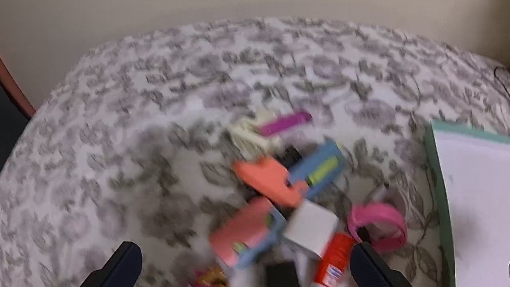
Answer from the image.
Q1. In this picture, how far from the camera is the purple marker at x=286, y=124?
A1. 0.28 meters

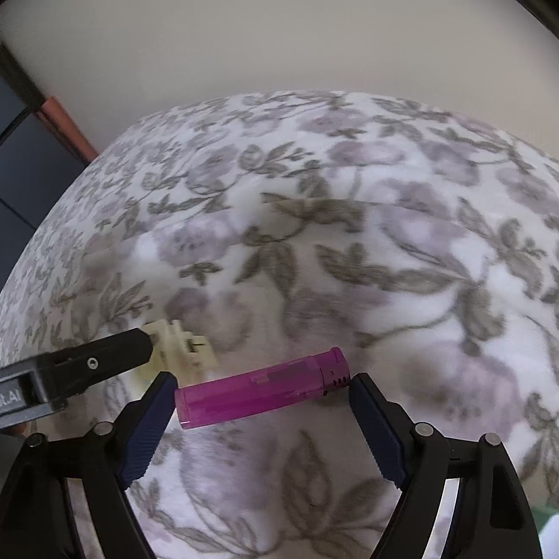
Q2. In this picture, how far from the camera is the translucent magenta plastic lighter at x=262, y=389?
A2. 0.11 meters

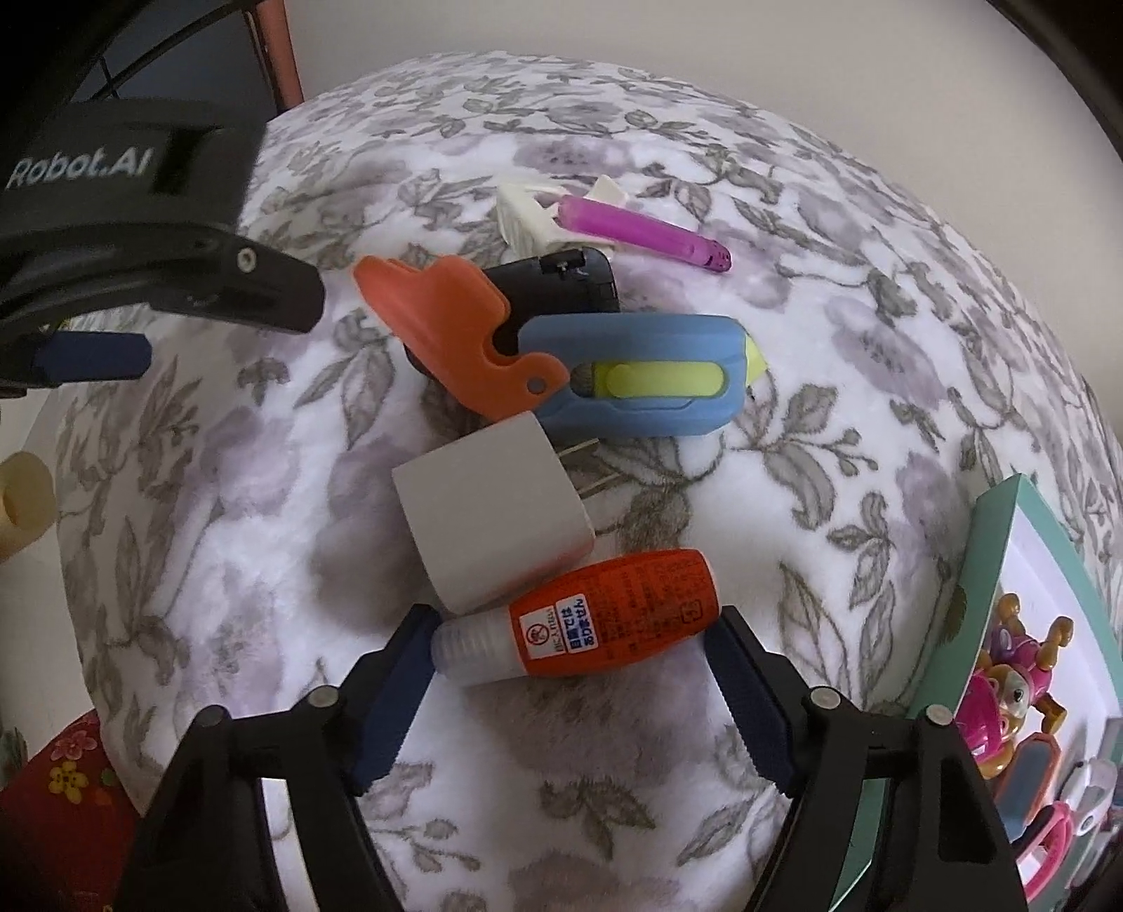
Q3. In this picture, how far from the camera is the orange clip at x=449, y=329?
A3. 0.11 meters

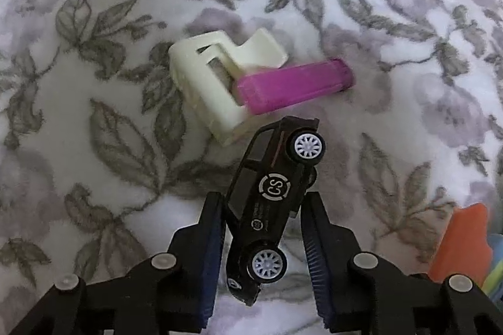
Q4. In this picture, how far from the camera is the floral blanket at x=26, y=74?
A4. 0.16 meters

